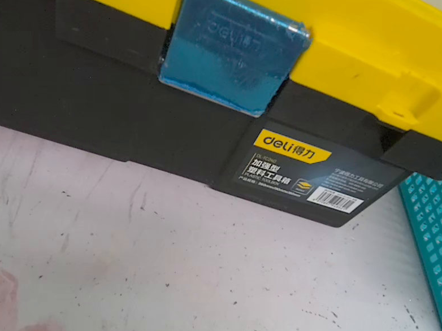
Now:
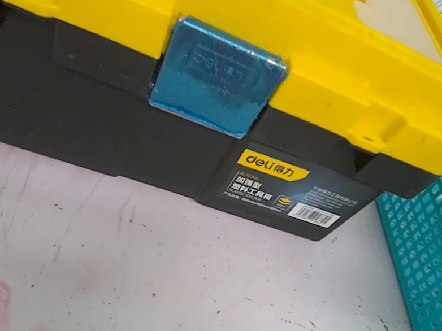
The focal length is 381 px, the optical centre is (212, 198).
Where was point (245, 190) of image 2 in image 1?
[261, 173]
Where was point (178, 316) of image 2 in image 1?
[193, 307]
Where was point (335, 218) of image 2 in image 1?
[358, 202]
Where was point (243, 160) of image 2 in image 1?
[260, 141]
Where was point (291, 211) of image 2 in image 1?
[311, 196]
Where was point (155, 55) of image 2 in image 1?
[165, 25]
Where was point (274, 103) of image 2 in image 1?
[295, 76]
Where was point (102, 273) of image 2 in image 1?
[112, 263]
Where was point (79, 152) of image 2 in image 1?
[86, 136]
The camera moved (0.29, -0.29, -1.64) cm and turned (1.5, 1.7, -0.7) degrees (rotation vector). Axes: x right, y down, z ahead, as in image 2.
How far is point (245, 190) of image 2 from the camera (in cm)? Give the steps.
Same point in image 1: (261, 173)
Lens distortion: small
With the camera's turn undone = (261, 173) rotated by (-1.5, -1.7, 0.7) degrees = (250, 184)
Shift in y = 184 - 190 = -6 px, too small to triangulate
Depth ~ 30.9 cm
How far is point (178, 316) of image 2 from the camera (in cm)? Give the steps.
Same point in image 1: (193, 307)
Lens distortion: small, but non-square pixels can throw off triangulation
Depth ~ 27.5 cm
